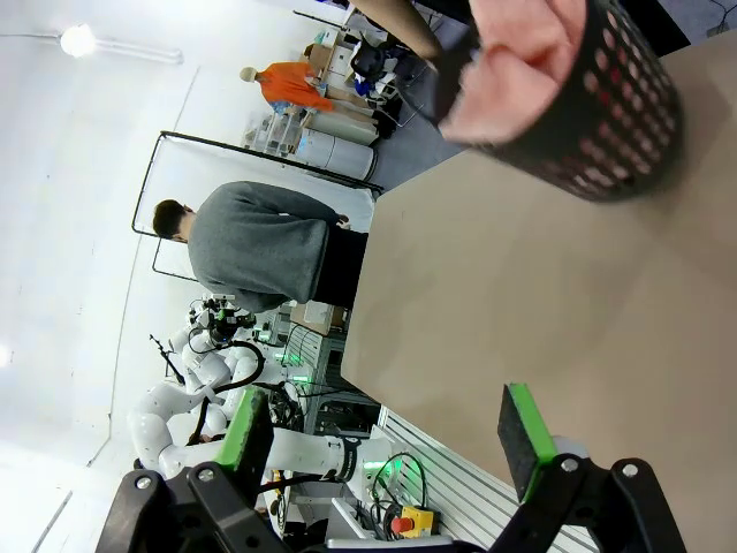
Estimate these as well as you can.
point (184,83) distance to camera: 3.43 m
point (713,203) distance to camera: 0.33 m
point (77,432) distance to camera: 3.29 m
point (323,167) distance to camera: 3.88 m
